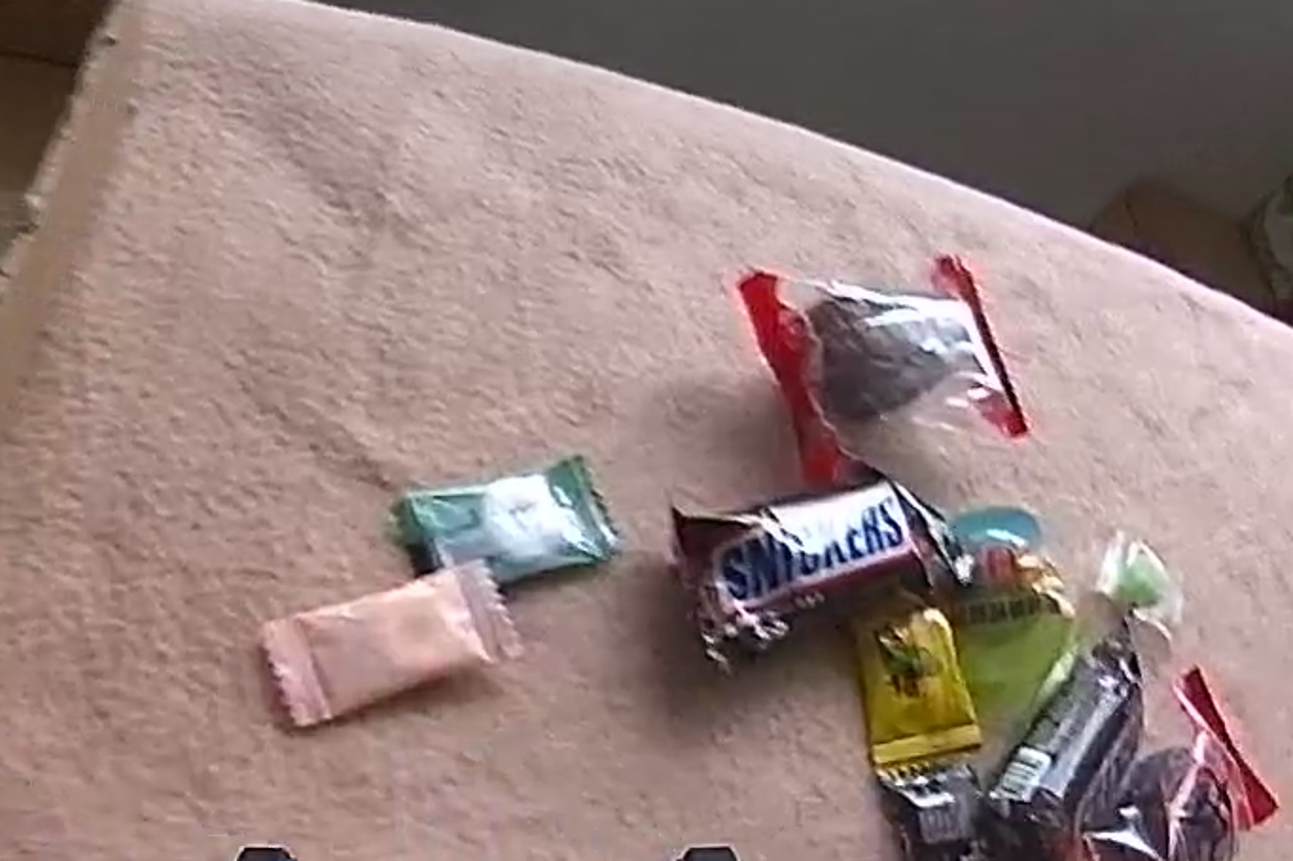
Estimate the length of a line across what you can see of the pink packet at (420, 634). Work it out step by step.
Physical size ≈ 5.0 cm
Edge pixels: (269, 682), (505, 608)
Size in the image = √((505 - 269)² + (682 - 608)²) = 247 px
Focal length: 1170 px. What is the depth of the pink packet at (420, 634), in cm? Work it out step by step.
Depth = focal length · physical size / size in the image = 1170 · 5.0 / 247 = 23.7 cm
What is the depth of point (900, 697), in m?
0.257
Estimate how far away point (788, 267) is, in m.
0.312
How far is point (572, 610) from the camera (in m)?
0.250
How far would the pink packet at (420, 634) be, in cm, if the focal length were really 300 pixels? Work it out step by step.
Depth = focal length · physical size / size in the image = 300 · 5.0 / 247 = 6.1 cm
